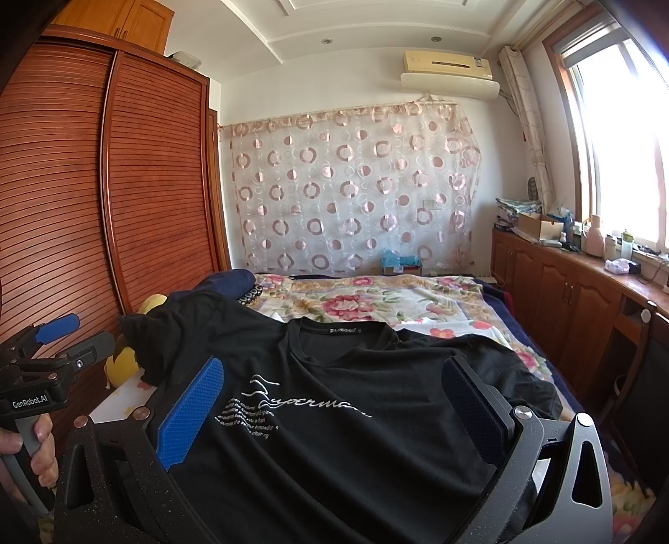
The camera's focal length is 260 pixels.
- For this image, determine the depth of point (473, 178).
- ~5.9 feet
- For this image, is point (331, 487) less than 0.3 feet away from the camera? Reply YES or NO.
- NO
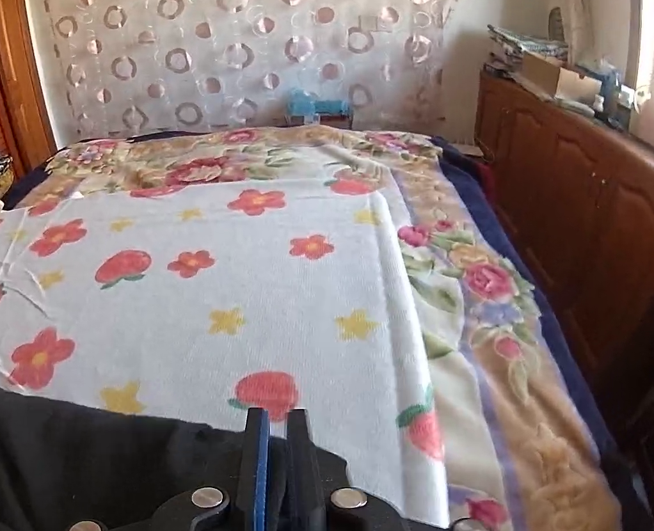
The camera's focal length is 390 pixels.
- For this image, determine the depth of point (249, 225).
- ~1.2 feet
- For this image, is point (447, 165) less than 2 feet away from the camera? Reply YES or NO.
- NO
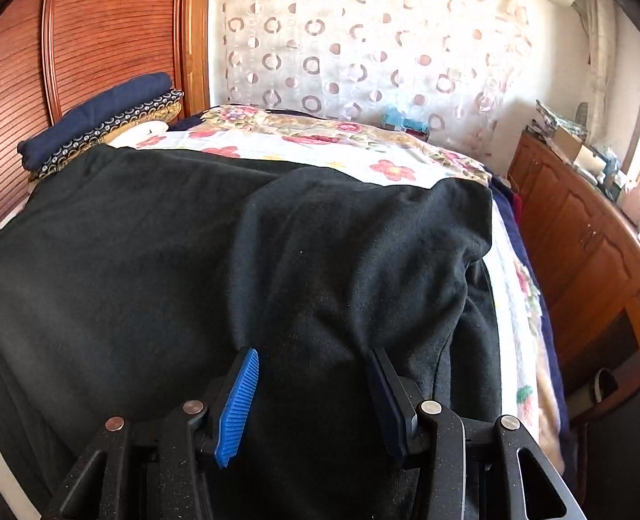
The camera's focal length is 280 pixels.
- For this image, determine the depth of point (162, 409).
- ~0.3 feet
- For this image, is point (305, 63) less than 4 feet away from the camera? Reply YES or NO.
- NO
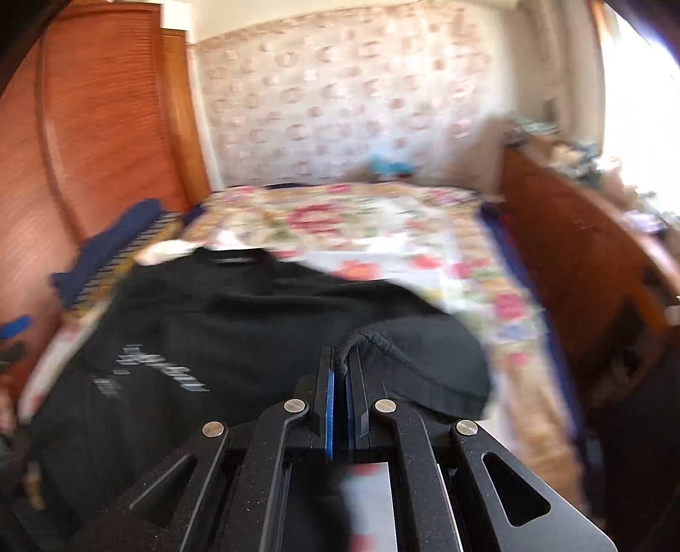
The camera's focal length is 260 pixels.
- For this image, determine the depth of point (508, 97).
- ~4.0 feet
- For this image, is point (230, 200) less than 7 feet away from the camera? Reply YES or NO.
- YES
